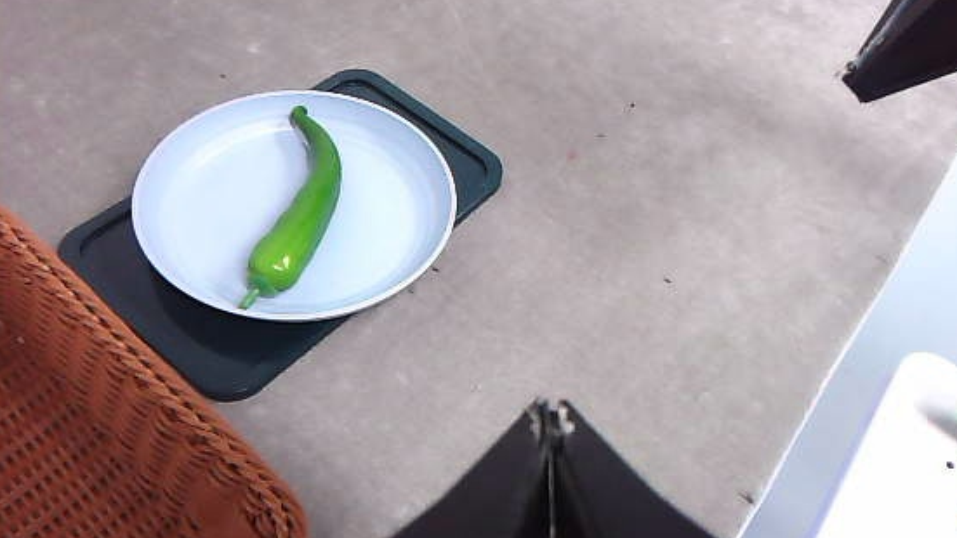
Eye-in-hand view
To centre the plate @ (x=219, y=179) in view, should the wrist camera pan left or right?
left
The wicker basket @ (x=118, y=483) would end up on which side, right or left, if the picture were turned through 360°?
left
